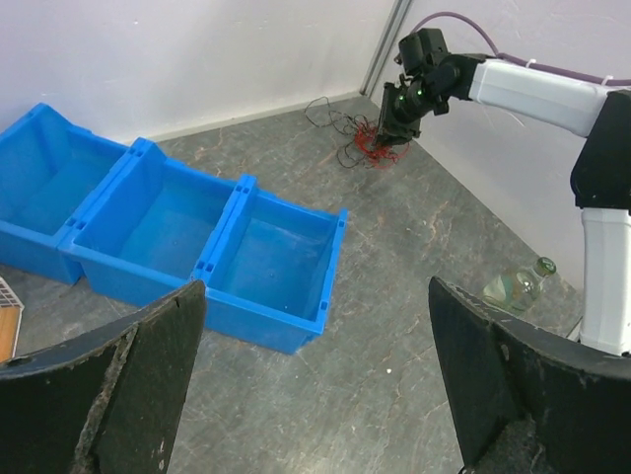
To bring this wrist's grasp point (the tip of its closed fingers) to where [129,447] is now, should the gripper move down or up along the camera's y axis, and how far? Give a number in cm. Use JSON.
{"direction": "down", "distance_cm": 2.9}

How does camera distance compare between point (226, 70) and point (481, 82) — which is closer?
point (481, 82)

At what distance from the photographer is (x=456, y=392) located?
0.387ft

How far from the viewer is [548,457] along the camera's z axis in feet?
0.24

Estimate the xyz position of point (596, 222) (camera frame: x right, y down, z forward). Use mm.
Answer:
(329, -18, 457)

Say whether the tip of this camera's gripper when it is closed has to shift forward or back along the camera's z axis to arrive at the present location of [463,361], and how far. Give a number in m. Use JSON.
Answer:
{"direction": "back", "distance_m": 0.037}

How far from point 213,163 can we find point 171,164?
0.12 meters

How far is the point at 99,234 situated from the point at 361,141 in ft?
1.89

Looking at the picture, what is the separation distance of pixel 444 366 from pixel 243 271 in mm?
478

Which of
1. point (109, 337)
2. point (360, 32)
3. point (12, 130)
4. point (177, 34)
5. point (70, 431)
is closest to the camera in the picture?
point (70, 431)

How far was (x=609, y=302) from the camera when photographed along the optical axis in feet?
1.54

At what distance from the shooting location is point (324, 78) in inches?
35.72

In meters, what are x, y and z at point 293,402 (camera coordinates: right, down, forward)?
(-0.036, 0.209, 0.490)

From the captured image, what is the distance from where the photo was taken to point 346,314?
0.59m

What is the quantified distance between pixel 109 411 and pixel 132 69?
65.6 cm

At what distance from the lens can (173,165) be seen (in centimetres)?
59.6

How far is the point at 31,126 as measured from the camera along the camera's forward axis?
20.22 inches

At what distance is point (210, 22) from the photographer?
62.9 centimetres

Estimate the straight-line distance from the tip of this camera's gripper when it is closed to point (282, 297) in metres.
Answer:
0.43

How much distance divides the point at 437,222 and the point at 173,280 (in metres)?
0.54

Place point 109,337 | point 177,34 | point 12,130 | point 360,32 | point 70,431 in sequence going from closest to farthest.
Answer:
point 70,431 → point 109,337 → point 12,130 → point 177,34 → point 360,32

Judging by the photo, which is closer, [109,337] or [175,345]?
[109,337]

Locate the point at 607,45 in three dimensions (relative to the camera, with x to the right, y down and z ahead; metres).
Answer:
(0.473, -0.317, 0.633)

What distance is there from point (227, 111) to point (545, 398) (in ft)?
2.64

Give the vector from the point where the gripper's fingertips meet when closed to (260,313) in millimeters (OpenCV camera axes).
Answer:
(-65, 64, 281)

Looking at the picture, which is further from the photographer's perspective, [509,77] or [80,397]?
[509,77]

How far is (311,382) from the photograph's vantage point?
51.2 centimetres
